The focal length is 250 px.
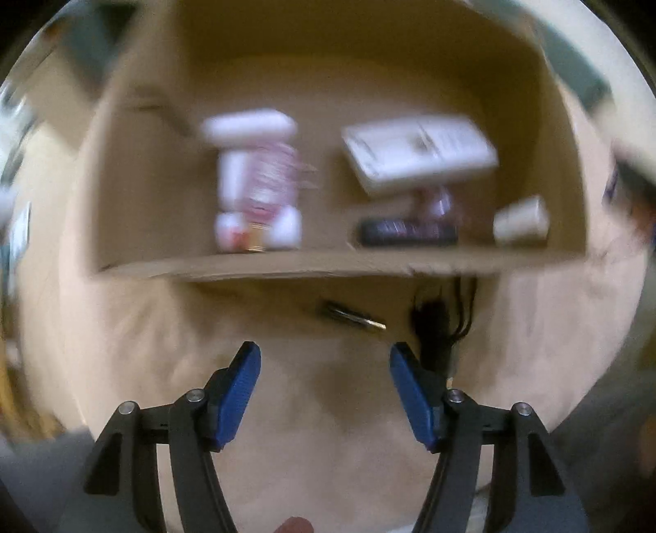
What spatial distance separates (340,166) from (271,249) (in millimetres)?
78

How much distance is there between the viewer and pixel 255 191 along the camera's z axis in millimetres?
131

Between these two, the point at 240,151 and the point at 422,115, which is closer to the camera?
the point at 240,151

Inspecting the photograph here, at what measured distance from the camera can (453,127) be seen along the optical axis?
0.501 feet

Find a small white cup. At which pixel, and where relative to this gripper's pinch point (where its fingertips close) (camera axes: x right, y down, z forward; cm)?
(520, 221), offset (15.6, -8.1, 2.3)

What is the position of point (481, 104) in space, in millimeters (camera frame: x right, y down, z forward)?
(160, -178, 174)

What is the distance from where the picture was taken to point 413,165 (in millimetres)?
145

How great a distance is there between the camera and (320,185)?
16.6 centimetres

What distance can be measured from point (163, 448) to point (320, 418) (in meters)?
0.12

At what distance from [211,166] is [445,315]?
7.89 inches

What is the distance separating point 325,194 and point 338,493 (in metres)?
0.22

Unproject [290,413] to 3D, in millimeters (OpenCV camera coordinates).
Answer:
(-22, 86, 144)

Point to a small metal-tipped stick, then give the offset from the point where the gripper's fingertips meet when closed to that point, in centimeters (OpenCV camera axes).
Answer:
(354,318), offset (1.9, -1.0, 2.9)

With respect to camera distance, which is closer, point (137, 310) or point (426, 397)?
point (426, 397)

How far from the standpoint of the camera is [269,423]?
0.464ft

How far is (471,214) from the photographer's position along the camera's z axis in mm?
180

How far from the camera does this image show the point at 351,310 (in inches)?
6.32

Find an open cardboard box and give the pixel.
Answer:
(287, 267)

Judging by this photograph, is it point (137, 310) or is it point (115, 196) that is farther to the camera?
point (137, 310)

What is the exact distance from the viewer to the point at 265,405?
0.14m
